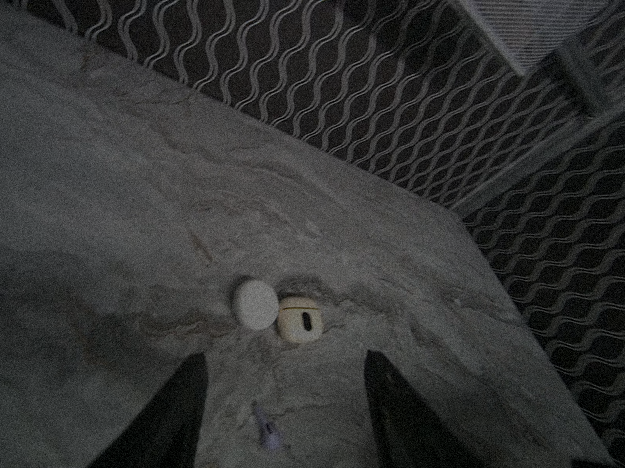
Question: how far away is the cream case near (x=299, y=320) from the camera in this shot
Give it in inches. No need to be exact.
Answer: 11 inches

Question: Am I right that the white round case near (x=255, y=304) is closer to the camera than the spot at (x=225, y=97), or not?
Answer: yes

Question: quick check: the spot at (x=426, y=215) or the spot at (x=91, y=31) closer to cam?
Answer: the spot at (x=91, y=31)

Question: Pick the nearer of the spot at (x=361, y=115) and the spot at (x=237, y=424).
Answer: the spot at (x=237, y=424)

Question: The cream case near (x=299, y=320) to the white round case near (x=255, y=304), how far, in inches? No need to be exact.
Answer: 2 inches

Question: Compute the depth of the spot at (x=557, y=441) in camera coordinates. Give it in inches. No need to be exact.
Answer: 20 inches

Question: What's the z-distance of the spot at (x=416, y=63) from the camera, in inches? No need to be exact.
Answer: 21 inches

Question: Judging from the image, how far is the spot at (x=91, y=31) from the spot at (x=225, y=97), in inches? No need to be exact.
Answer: 9 inches

